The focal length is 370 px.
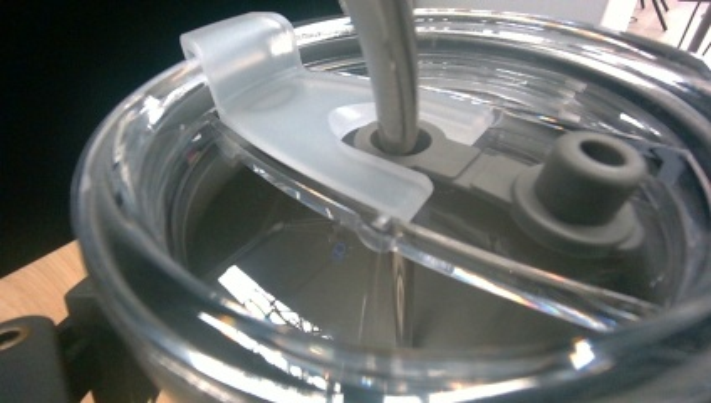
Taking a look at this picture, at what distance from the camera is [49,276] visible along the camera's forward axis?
0.406 metres

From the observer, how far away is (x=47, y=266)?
419 mm

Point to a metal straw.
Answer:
(389,68)

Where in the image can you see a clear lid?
(352, 219)
